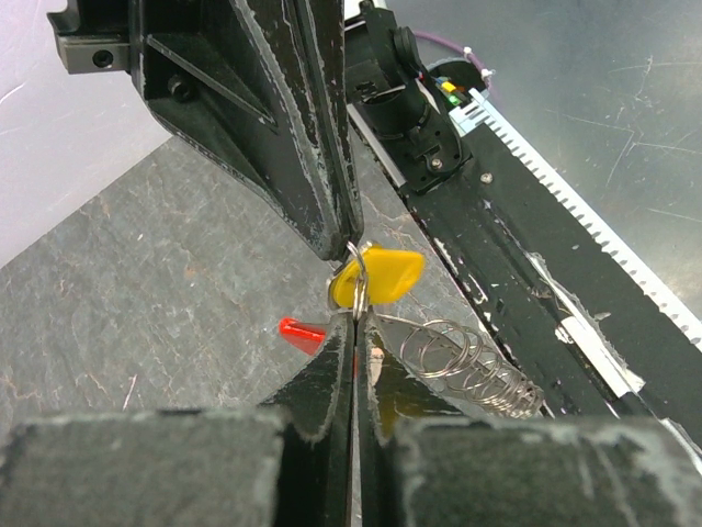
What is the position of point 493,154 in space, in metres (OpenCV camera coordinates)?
(0.141, -0.109, 0.468)

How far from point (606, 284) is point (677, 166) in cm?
12.1

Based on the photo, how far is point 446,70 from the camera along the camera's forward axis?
54.6 centimetres

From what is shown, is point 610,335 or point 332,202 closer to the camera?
point 332,202

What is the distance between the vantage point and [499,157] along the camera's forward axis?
46.3 centimetres

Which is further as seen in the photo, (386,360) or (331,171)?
(331,171)

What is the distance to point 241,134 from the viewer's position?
144 millimetres

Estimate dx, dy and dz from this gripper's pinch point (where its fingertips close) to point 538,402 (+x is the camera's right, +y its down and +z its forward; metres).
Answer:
(0.143, 0.089, 0.213)

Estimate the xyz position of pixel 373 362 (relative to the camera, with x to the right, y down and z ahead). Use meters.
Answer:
(0.005, 0.021, 0.103)

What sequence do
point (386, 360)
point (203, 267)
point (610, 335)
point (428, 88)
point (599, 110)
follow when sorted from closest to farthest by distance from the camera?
1. point (386, 360)
2. point (610, 335)
3. point (599, 110)
4. point (428, 88)
5. point (203, 267)

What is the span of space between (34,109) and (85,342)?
13.14 inches

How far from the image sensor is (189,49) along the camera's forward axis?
0.14m

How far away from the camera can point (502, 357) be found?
387 mm

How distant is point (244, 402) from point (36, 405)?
0.33 metres

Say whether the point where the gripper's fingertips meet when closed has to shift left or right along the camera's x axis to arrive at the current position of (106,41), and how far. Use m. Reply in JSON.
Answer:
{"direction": "left", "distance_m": 0.075}

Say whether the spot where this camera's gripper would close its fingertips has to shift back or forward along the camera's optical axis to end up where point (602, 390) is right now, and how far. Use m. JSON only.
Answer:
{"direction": "forward", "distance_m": 0.198}

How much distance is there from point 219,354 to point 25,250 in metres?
0.49

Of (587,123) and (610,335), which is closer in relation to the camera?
(610,335)

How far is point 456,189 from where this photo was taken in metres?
0.47

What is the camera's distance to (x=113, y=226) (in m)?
0.70

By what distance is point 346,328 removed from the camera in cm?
13.0

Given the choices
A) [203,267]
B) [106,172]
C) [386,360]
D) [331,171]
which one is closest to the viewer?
[386,360]

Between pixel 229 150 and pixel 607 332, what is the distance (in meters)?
0.33

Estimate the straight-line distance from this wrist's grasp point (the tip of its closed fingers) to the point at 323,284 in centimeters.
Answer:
34.8

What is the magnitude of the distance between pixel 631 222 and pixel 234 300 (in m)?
0.40

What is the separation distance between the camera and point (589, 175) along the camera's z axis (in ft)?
1.37

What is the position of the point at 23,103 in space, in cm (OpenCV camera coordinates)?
(-45.0, -21.9, 65.7)
